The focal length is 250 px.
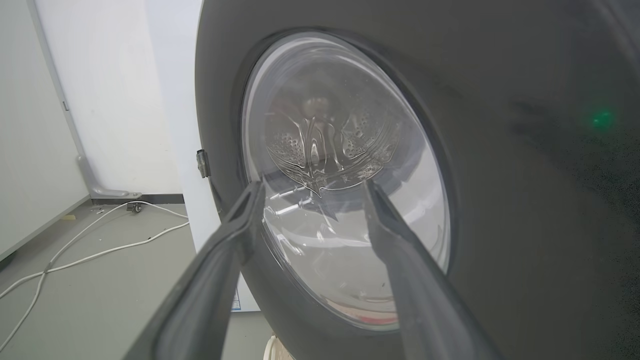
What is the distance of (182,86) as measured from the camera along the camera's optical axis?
0.396m

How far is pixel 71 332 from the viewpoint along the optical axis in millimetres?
586

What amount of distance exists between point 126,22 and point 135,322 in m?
0.955

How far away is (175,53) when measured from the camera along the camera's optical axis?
37.6cm

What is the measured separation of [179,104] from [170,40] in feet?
0.317

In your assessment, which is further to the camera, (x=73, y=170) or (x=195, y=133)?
(x=73, y=170)

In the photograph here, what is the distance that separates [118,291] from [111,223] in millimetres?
423

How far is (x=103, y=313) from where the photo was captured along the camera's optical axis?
640mm

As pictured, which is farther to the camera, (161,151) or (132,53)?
(161,151)

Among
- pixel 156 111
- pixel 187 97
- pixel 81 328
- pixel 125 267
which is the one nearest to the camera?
pixel 187 97

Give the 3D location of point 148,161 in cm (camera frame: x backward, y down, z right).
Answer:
(-105.0, -4.8, -72.8)

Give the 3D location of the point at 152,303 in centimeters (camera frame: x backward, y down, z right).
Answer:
(-67.0, 36.5, -45.8)

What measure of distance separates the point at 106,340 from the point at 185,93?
0.646 m

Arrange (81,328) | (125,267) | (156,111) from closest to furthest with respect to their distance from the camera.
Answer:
1. (81,328)
2. (125,267)
3. (156,111)

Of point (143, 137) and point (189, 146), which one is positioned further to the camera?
point (143, 137)

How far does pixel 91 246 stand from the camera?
2.869ft

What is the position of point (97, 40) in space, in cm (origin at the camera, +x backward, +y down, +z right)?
(-84.1, -47.3, -78.5)

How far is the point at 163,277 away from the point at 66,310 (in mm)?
250

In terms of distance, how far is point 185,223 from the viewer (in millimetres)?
995

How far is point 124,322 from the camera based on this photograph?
2.035 ft

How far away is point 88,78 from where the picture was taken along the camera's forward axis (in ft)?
2.931

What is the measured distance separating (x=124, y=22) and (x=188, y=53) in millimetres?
732

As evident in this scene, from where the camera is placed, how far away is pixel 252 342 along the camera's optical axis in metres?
0.585
